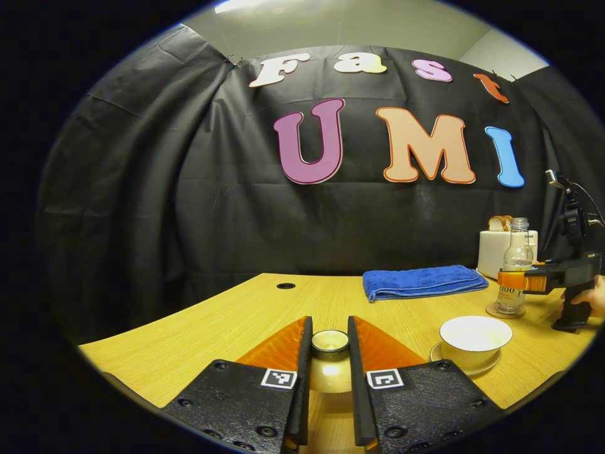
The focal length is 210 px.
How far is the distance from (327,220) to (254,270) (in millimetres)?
342

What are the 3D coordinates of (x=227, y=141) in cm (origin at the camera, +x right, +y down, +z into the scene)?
(-30.3, -37.5, 69.0)

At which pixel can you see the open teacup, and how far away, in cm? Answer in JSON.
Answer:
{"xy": [474, 339], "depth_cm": 11.0}

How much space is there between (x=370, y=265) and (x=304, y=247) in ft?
0.764

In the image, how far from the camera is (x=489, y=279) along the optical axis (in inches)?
15.02

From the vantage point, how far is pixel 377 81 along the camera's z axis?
58.6 cm

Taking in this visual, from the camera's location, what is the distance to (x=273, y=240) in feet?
2.329

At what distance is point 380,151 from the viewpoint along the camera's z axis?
0.593 meters

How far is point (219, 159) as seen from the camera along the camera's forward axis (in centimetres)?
68.2

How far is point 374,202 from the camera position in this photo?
1.997ft

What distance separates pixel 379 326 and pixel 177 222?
26.71 inches

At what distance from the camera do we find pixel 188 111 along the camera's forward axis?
565 mm

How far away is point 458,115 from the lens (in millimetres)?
494

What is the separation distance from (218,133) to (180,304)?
2.400ft

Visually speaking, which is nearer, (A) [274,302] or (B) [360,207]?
(A) [274,302]

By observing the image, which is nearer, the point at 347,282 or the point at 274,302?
the point at 274,302

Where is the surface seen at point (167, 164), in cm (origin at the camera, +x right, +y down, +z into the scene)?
(-46.4, -23.5, 54.3)

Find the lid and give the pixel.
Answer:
(329,352)

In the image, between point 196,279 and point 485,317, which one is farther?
point 196,279
